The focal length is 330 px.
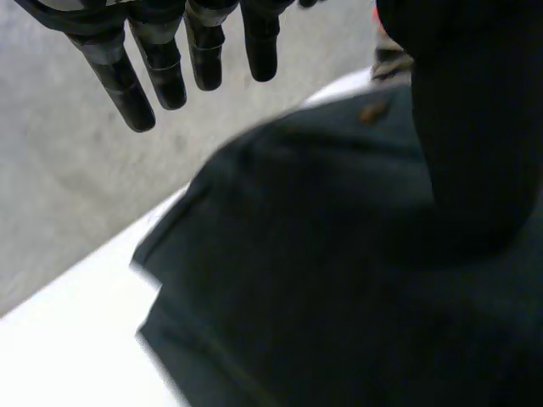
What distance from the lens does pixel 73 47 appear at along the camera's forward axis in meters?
0.51

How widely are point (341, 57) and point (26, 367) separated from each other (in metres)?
0.86

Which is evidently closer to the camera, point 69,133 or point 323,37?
point 69,133

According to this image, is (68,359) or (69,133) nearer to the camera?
(68,359)

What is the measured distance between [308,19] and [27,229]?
28.03 inches

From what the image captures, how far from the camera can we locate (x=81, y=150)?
52.9cm

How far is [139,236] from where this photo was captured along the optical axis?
485 mm

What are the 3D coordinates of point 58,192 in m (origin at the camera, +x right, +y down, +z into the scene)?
(-0.334, -0.021, 0.515)

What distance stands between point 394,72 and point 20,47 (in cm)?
55.3

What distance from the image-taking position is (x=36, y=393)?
249mm

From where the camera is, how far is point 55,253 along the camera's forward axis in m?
0.52

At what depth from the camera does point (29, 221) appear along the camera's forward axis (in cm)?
49.6

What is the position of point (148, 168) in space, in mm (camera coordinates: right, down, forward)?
(-221, -68, 591)

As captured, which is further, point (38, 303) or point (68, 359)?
point (38, 303)

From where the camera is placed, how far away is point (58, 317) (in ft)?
1.19

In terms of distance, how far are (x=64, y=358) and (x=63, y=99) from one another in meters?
0.40

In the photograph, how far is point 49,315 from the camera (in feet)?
1.26
